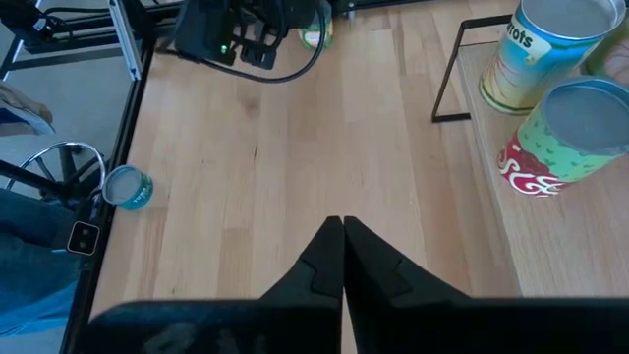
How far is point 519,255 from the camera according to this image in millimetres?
262

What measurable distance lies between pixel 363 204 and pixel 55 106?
6.767 ft

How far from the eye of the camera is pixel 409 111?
49.9 centimetres

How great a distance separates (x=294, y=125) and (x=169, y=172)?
0.722 feet

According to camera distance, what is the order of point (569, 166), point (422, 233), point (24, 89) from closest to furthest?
point (569, 166)
point (422, 233)
point (24, 89)

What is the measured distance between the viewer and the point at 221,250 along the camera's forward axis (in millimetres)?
456

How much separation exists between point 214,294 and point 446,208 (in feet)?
1.106

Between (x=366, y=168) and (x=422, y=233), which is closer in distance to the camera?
(x=422, y=233)

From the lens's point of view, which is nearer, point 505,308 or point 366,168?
point 505,308

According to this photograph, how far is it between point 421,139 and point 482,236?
0.160 metres

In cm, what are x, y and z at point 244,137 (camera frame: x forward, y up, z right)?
(52.7, 6.2, -11.2)

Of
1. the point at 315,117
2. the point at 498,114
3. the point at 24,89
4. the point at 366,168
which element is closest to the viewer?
the point at 498,114

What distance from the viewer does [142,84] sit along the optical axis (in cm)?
61.2

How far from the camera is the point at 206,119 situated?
55.4cm

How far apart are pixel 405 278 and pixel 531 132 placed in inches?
9.17

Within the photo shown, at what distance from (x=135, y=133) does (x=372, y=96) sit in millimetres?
423

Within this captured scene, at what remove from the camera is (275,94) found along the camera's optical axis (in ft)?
1.810

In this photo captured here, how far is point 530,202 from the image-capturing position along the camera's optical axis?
0.908 ft

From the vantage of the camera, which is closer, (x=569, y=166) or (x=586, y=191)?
(x=569, y=166)

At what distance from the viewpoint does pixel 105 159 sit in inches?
61.14

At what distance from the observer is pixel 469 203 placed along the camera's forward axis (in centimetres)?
43.0

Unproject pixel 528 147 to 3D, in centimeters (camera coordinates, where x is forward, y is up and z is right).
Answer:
(24.4, 2.2, 16.7)

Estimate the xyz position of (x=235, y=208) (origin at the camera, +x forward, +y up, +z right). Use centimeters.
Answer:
(47.8, -5.1, -11.5)
